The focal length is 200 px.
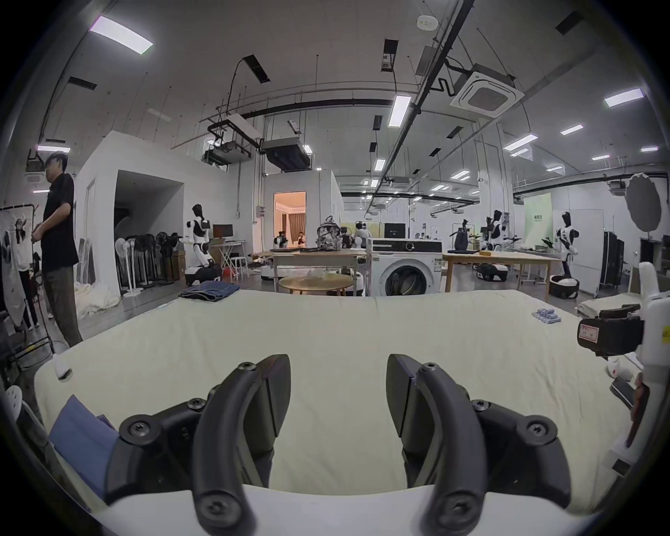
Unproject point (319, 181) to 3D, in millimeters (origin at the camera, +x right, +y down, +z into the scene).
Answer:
(-510, -2882, 6175)

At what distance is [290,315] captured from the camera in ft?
2.467

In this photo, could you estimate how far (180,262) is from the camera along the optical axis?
3.750m

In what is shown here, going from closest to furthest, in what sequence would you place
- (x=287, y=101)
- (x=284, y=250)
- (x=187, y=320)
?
(x=187, y=320)
(x=284, y=250)
(x=287, y=101)

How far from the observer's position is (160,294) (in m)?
2.585

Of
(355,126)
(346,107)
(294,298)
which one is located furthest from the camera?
(355,126)

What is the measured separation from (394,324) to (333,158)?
920.8 centimetres

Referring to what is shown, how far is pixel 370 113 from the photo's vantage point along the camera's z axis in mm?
5474

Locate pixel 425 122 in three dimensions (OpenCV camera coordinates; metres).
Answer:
(3.305, -5.326, 5.484)

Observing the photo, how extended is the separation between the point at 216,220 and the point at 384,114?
6524 millimetres

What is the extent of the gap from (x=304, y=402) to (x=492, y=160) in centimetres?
796.7

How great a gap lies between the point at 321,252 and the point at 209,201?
4885 millimetres

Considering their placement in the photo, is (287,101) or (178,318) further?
(287,101)

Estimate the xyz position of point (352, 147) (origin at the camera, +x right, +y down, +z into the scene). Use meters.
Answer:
(0.784, -5.487, 7.891)

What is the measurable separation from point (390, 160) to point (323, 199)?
9.638ft

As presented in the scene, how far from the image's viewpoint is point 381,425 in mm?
269

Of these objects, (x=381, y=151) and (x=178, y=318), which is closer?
(x=178, y=318)

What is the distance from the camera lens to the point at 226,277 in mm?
3937

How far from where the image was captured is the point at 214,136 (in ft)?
14.036

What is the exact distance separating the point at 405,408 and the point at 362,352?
1.489 ft

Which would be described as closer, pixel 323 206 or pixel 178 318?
pixel 178 318

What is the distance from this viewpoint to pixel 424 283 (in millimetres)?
1523

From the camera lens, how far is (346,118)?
19.224ft
